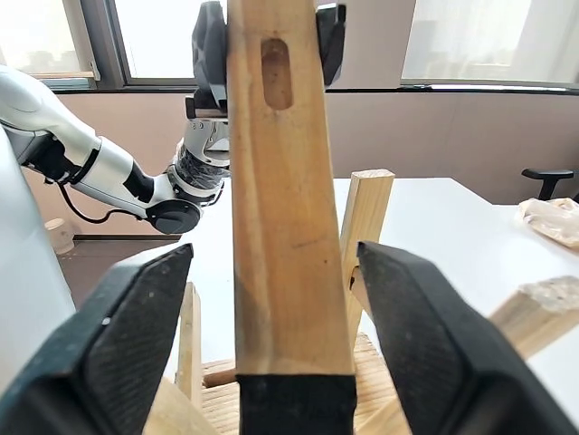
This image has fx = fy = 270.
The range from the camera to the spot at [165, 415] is 11.6 centimeters.
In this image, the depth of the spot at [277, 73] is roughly 11.1 centimeters.
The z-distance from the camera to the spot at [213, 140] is 30.0 centimeters.
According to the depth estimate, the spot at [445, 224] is 62.5 centimeters from the camera.
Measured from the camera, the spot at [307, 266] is 8.9 centimeters away.
